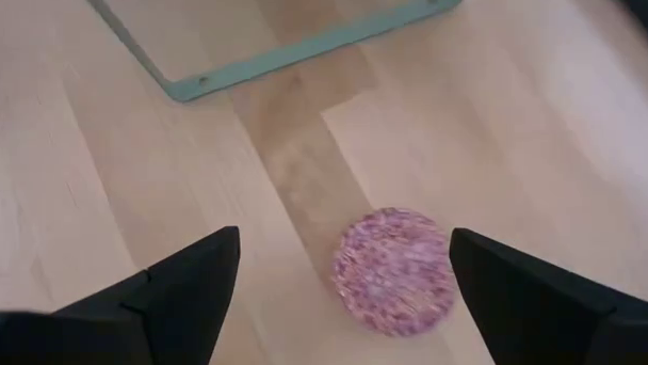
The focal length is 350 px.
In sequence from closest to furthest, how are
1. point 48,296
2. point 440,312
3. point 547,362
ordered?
point 547,362 < point 440,312 < point 48,296

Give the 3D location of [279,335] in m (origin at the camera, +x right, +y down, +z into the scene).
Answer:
(-0.025, 0.085, 0.193)

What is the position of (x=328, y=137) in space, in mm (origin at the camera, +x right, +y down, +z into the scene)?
(3, -29, 223)

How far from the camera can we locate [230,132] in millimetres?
219

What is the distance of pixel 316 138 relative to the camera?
0.222 meters

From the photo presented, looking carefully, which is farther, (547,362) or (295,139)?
(295,139)

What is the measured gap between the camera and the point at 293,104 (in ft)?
0.743

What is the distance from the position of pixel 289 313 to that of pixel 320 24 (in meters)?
0.191

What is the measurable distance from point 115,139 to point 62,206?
0.163ft

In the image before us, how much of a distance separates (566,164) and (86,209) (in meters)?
0.302

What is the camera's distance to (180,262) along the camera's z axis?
7.9cm

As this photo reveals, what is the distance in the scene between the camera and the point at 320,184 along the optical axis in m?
0.215

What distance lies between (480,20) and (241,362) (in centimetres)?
27.4

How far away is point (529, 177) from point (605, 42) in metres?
0.124

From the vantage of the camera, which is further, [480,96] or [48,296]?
[480,96]

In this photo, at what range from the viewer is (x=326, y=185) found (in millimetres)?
215

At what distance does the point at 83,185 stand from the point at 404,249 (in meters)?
0.190

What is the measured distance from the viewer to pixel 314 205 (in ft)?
0.694

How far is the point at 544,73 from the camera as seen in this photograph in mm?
244

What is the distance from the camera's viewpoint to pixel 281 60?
233 millimetres

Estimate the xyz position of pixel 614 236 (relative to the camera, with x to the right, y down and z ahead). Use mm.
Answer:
(182, 34, 219)

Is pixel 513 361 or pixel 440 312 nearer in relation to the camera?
pixel 513 361

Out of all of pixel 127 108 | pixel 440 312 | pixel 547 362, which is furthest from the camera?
pixel 127 108
